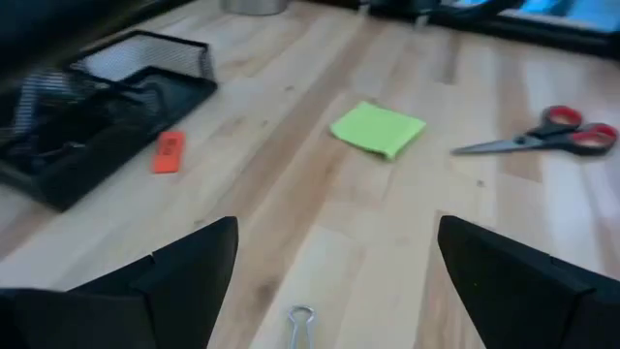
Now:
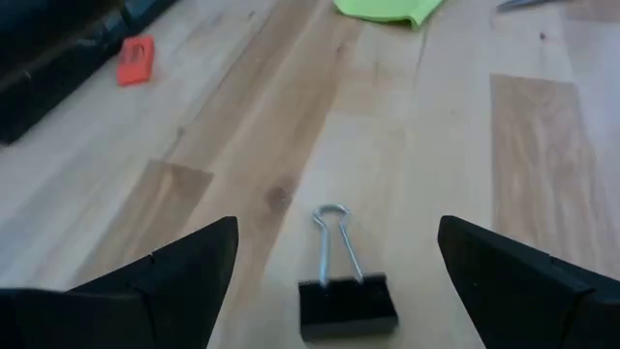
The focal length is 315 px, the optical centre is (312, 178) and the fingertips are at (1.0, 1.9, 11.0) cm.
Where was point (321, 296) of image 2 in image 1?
out of view
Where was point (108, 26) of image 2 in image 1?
[149, 115]
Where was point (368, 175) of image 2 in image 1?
[333, 285]
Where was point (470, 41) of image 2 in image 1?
[426, 178]
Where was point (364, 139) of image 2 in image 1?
[335, 253]
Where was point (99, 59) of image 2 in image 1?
[140, 143]
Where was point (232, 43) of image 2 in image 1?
[246, 147]
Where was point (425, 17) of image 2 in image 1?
[396, 154]
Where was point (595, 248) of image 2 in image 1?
out of view
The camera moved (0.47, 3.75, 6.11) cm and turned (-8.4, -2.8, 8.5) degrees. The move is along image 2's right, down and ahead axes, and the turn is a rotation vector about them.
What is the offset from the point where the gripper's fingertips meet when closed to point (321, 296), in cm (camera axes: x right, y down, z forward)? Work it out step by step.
Same point in image 1: out of view, so can't triangulate
Estimated depth ≈ 11.0 cm
Right of the camera = (x − centre x) × depth ÷ focal length = (321 − 312) × 11.0 ÷ 315 = 0.3 cm
Down from the camera = (y − centre y) × depth ÷ focal length = (296 − 178) × 11.0 ÷ 315 = 4.1 cm
From the fingertips = (right, down, depth) − fingertips = (0.3, 4.1, 11.0) − (1.0, 1.9, 11.0) = (-0.7, 2.2, 0.0) cm
Would closing now pinch that exact spot? no
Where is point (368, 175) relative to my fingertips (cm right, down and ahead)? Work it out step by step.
Same point in image 1: (333, 285)
Lens distortion: small
Corrected for the turn = (333, 285) rotated by (8.4, 2.8, -8.5) degrees = (359, 231)
Parallax in y = 231 − 175 = 56 px
Pixels from centre = 231 − 178 = 53 px
Depth = (focal length × move down − pixels from centre × move ahead) ÷ parallax = (315 × 3.75 − 53 × 6.11) ÷ 56 = (1181.25 − 323.83) ÷ 56 = 857.42 ÷ 56 = 15.3 cm
Right of the camera = (x − centre x) × depth ÷ focal length = (368 − 312) × 15.3 ÷ 315 = 2.7 cm
Down from the camera = (y − centre y) × depth ÷ focal length = (175 − 178) × 15.3 ÷ 315 = -0.1 cm
From the fingertips = (right, down, depth) − fingertips = (2.7, -0.1, 15.3) − (1.0, 1.9, 11.0) = (1.7, -2.0, 4.3) cm
Would closing now pinch that exact spot? no
